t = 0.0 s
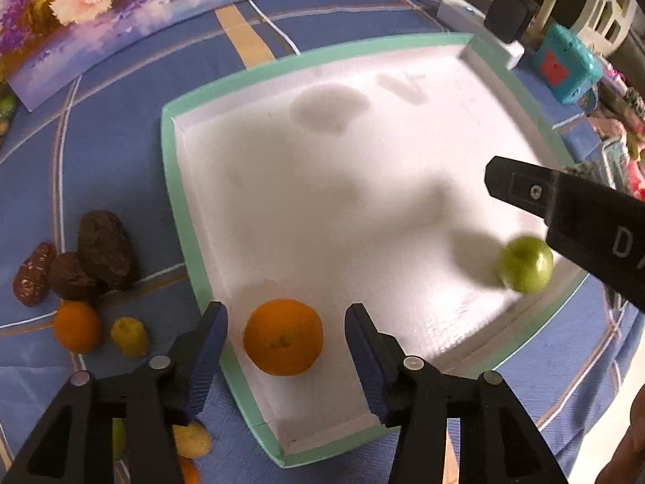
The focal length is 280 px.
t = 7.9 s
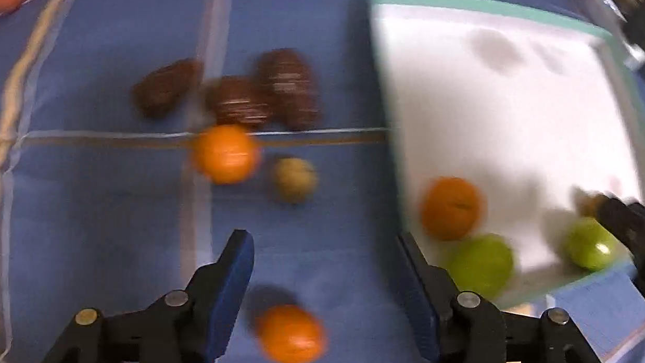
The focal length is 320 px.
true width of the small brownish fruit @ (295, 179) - 2.6 cm.
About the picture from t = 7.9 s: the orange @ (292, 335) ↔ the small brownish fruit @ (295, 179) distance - 8.7 cm.
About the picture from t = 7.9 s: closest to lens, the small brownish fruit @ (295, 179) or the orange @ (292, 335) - The orange.
